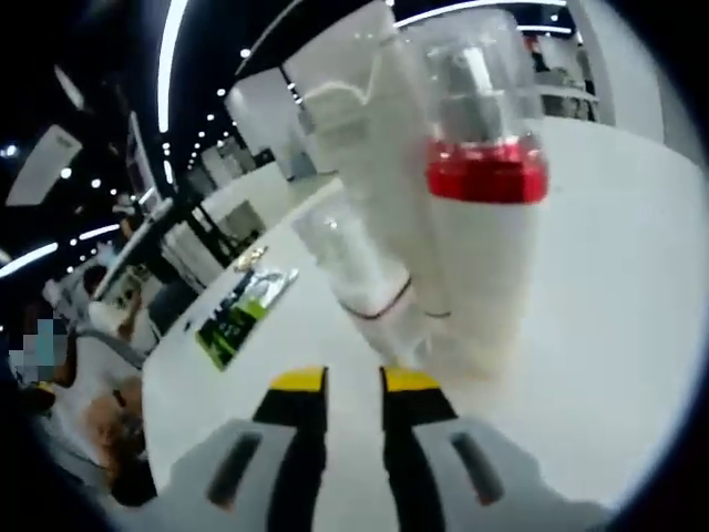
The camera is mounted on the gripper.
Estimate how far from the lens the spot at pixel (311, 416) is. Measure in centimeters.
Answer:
6.7
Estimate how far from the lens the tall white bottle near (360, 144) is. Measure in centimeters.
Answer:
7.8
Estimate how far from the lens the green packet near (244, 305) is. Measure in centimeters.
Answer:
27.8
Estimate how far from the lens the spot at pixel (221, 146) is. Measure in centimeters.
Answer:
415.1
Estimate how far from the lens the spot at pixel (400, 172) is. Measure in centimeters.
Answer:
7.6
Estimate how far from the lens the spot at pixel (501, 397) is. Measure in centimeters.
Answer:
9.9
